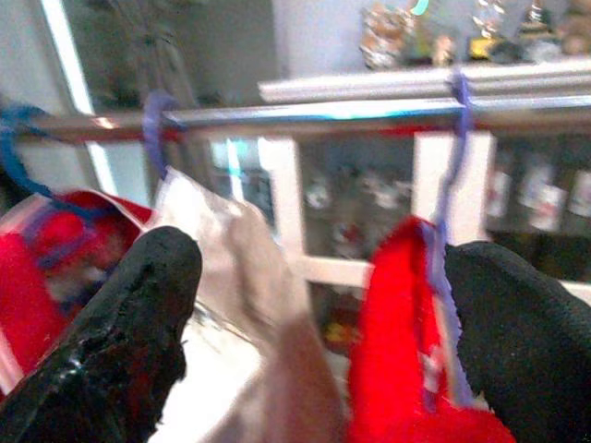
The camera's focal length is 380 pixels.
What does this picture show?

It is a blurry view of red and pale fabric items hanging from a metal rail on purple and blue hangers, with a glass-fronted cabinet behind and two black gripper fingers in front.

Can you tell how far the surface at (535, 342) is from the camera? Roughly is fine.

68 mm, roughly.

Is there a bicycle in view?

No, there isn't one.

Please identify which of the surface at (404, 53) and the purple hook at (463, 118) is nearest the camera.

The purple hook at (463, 118).

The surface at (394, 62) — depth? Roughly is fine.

It's about 890 mm away.

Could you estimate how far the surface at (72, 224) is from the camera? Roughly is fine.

It's roughly 327 mm from the lens.

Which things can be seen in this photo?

A metal rail, purple and blue hangers, red and pale fabric items, a glass-fronted cabinet with small objects in and on it, and two black gripper fingers.

